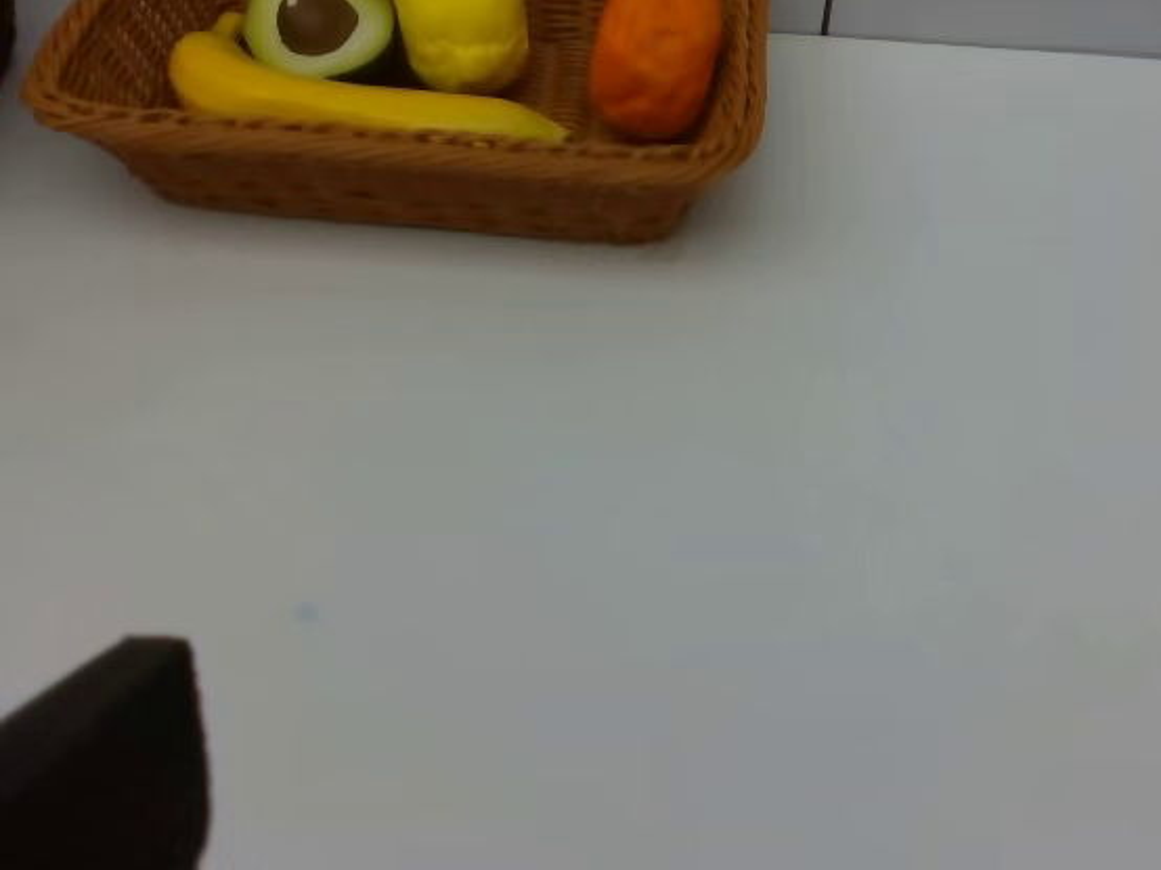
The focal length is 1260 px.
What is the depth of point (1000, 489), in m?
0.475
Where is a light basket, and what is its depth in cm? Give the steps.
Location: (399, 187)
Endpoints: (49, 33), (765, 90)
Size in the image = √((765 − 49)² + (90 − 33)²) = 718 px
True size ≈ 29.5 cm
Distance from the camera = focal length × true size ÷ size in the image = 1260 × 29.5 ÷ 718 = 51.8 cm
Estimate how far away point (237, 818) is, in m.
0.378
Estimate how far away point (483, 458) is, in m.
0.474
